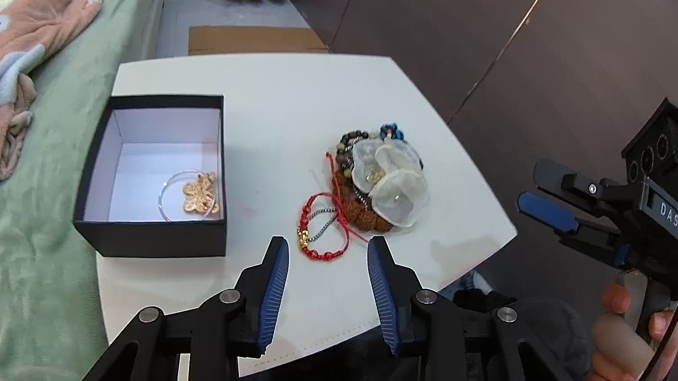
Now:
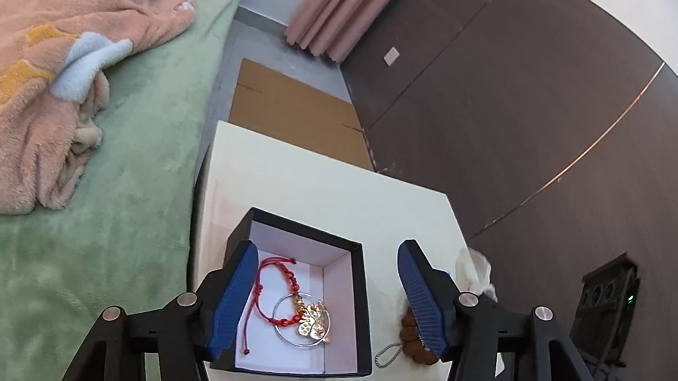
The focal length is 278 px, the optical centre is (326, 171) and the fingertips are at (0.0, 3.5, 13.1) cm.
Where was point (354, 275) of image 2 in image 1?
[220, 132]
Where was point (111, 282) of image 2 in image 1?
[40, 208]
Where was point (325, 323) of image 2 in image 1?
[212, 193]
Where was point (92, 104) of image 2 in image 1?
[23, 99]
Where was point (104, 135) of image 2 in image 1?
[34, 114]
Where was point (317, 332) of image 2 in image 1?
[203, 204]
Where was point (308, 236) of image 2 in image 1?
[175, 106]
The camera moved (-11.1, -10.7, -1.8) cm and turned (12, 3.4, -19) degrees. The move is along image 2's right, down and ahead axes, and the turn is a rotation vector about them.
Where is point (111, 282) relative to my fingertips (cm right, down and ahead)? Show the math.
Same point in image 1: (40, 208)
Lens distortion: too large to triangulate
Depth ≈ 14.6 cm
Right of the camera ≈ -15.8 cm
Down from the camera ≈ 8.1 cm
Offset = (right, down, depth) − fingertips = (-15.8, 8.1, 14.6) − (0.0, 3.5, 13.1) = (-15.8, 4.6, 1.5) cm
Is that point where the fingertips would close? no
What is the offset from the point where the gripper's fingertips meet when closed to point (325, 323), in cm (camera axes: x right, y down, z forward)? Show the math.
Same point in image 1: (212, 193)
Lens distortion: large, but it mostly cancels out here
Corrected for the turn = (212, 193) rotated by (-12, -3.4, 19) degrees = (178, 210)
Disparity in x = 178 − 325 = -147 px
Pixels from centre = 178 − 326 = -148 px
Depth = (focal length × move right − pixels from centre × move ahead) ÷ disparity = (278 × (-11.1) − (-148) × (-1.8)) ÷ (-147) = (-3085.8 − 266.4) ÷ (-147) = -3352.2 ÷ (-147) = 22.8 cm
Right of the camera ≈ -0.1 cm
Down from the camera ≈ 13.9 cm
Offset = (right, down, depth) − fingertips = (-0.1, 13.9, 22.8) − (0.0, 3.5, 13.1) = (-0.1, 10.4, 9.7) cm
Is that point where the fingertips would close? no
